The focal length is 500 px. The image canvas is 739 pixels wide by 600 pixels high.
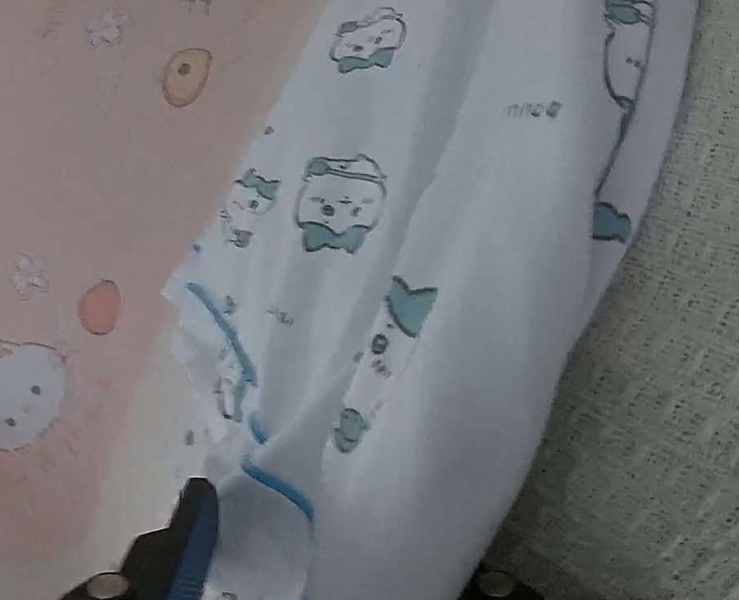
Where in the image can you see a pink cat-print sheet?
(81,130)

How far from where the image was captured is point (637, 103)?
8.3cm

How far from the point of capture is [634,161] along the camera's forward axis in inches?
3.24

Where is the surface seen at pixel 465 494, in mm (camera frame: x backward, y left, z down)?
(-73, -16, 30)

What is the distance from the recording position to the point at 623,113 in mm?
83

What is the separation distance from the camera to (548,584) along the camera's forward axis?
0.085m

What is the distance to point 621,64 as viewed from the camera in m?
0.083

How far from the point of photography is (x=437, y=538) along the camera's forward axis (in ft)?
0.235

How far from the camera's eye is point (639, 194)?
0.082m

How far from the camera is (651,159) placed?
81mm
